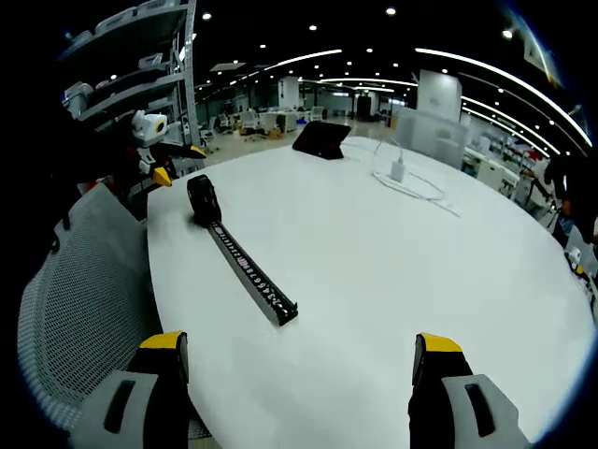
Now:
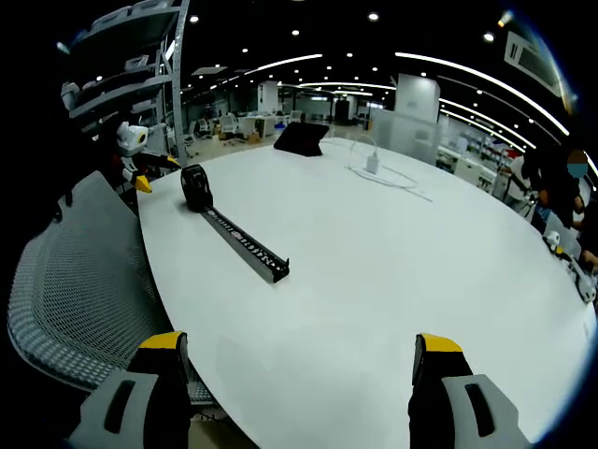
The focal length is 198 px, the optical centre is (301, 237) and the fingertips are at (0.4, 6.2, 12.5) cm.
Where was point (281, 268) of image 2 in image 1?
[288, 310]
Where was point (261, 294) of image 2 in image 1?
[265, 337]
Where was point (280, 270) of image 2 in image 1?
[287, 313]
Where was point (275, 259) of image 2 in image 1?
[282, 299]
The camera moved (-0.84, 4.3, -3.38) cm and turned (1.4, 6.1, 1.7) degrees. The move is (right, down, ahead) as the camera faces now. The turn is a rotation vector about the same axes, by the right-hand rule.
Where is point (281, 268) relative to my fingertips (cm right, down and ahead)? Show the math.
Match in image 1: (288, 310)
Lens distortion: small
Without the rotation = (288, 310) rotated by (-1.4, -6.1, -1.7) degrees = (269, 317)
Disparity in y = 317 - 268 = 49 px
Pixels from centre = 317 - 237 = 80 px
Depth = (focal length * move down - pixels from centre * move ahead) / disparity = (198 * 4.3 - 80 * (-3.38)) / 49 = (851.4 - (-270.4)) / 49 = 1121.8 / 49 = 22.9 cm
Right of the camera = (x - centre x) * depth / focal length = (281 - 301) * 22.9 / 198 = -2.3 cm
Down from the camera = (y - centre y) * depth / focal length = (268 - 237) * 22.9 / 198 = 3.6 cm
From the fingertips = (right, down, depth) - fingertips = (-2.3, 3.6, 22.9) - (0.4, 6.2, 12.5) = (-2.7, -2.6, 10.4) cm
Would the fingertips close on that exact spot? no
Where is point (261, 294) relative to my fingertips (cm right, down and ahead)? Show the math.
Match in image 1: (265, 337)
Lens distortion: too large to triangulate
Depth: about 20.4 cm
Right of the camera: about -4.3 cm
Down from the camera: about 6.1 cm
From the fingertips = (right, down, depth) - fingertips = (-4.3, 6.1, 20.4) - (0.4, 6.2, 12.5) = (-4.7, -0.1, 7.9) cm
Would the fingertips close on that exact spot? no
